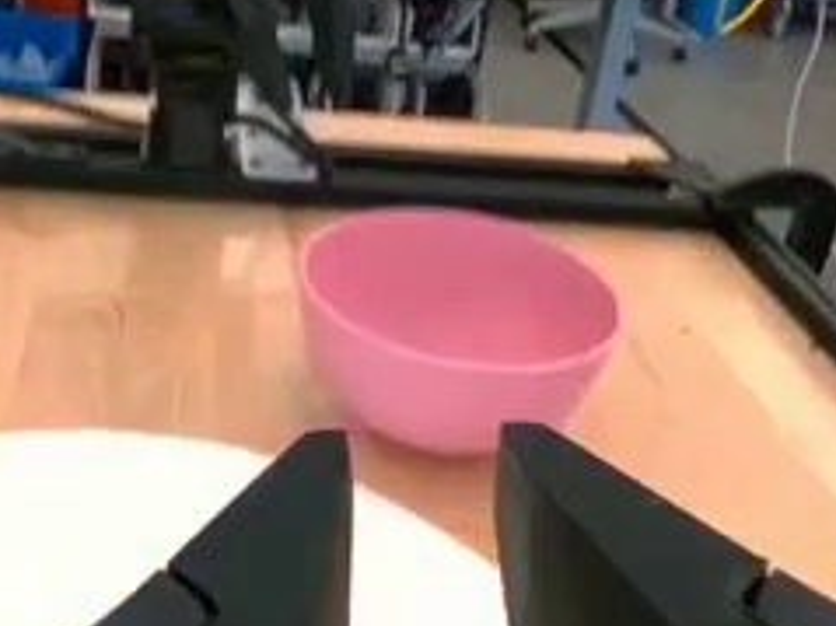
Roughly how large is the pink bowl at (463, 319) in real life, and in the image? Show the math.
Physical size: about 13.9 cm
Edges: (306, 332), (617, 332)
Size in the image = 617 - 306 = 311 px
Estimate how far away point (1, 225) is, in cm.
67.1
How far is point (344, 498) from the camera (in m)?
0.088
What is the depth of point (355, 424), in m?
0.532
